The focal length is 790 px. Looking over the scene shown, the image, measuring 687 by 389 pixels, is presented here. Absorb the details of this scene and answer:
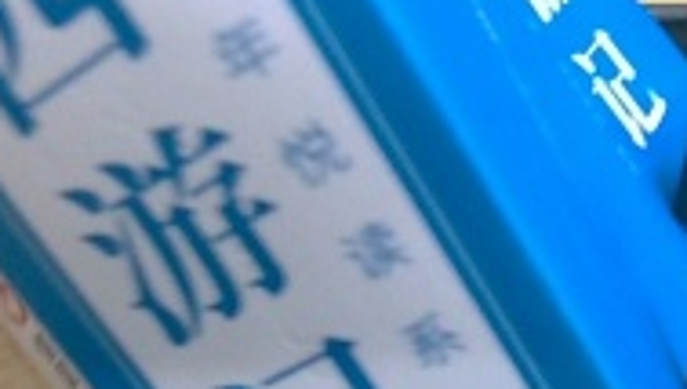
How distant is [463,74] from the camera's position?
53mm

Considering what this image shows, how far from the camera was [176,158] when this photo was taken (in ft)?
0.17

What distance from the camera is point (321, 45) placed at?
4.8 cm

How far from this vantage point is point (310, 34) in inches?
1.88

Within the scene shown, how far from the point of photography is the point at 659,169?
0.493 ft

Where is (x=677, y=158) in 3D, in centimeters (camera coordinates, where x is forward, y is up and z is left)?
(16.0, 0.8, -7.0)

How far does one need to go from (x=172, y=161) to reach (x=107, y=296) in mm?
11

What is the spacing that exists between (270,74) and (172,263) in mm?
14

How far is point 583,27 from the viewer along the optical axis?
15.6 centimetres

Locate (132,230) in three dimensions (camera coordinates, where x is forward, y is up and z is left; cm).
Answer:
(5.3, -0.2, 1.3)

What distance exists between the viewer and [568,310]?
0.05m

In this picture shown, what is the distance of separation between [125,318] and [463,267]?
23 mm

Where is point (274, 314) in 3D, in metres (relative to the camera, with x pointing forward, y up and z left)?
(0.053, -0.008, 0.004)

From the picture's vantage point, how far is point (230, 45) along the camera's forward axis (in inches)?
1.91

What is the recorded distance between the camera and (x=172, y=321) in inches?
2.15
